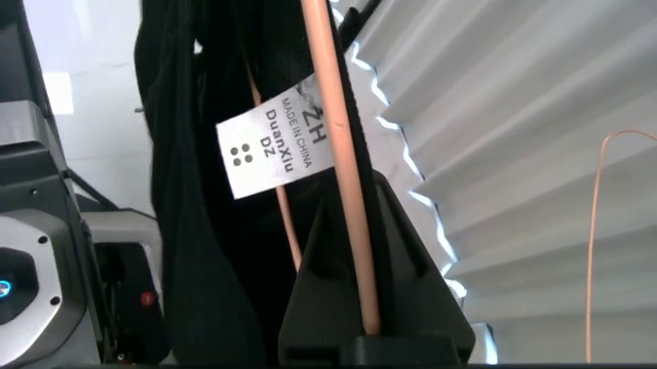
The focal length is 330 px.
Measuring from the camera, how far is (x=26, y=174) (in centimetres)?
34.7

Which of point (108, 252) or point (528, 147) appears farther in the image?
point (528, 147)

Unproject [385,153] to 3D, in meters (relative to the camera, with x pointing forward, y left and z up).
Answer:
(1.559, -0.274, 0.143)

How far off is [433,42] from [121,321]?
138.0 centimetres

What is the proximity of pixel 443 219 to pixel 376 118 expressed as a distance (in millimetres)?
573

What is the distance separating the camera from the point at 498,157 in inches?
47.41

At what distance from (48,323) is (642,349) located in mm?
1304

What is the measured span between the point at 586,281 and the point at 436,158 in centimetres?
69.7

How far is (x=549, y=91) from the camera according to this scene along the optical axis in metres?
0.992

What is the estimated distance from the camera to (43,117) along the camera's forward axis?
36.9cm

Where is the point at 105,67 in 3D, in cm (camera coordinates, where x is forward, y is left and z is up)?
(115.1, 77.2, 40.7)

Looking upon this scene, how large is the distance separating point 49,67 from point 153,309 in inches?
35.74

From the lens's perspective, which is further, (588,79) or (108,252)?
(588,79)

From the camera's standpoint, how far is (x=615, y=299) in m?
0.928

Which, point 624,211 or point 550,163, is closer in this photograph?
point 624,211

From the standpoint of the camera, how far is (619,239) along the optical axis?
898 millimetres

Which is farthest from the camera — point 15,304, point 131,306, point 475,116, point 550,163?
point 475,116

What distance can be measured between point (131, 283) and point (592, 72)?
127.9cm

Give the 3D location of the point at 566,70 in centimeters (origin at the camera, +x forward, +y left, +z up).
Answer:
(94.0, -68.3, 32.4)

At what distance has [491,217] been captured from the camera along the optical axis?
1.281m

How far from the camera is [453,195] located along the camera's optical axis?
56.26 inches

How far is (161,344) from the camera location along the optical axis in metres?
0.730

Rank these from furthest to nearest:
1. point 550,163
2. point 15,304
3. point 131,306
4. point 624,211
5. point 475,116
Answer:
point 475,116 → point 550,163 → point 624,211 → point 131,306 → point 15,304
